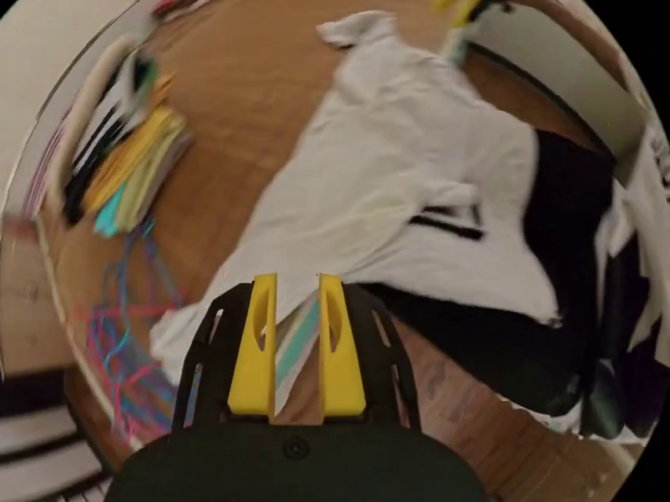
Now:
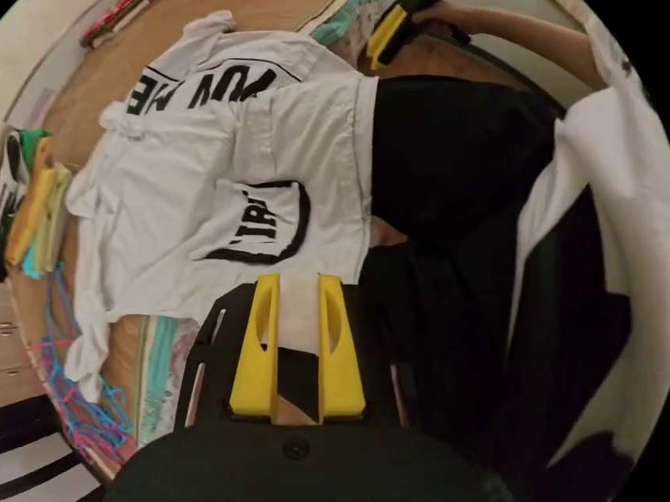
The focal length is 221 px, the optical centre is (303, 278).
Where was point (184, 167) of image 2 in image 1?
[373, 150]
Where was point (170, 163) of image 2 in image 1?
[352, 141]
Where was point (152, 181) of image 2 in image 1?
[331, 153]
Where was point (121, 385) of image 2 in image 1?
hidden
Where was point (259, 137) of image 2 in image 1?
[447, 147]
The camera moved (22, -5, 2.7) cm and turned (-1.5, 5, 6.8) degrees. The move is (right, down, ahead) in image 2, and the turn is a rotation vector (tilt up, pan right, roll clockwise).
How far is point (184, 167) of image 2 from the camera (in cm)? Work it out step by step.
Same point in image 1: (373, 150)
Lens distortion: too large to triangulate
Depth ~ 25.9 cm
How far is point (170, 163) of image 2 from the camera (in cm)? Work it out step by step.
Same point in image 1: (352, 141)
Lens distortion: too large to triangulate
Depth ~ 26.5 cm
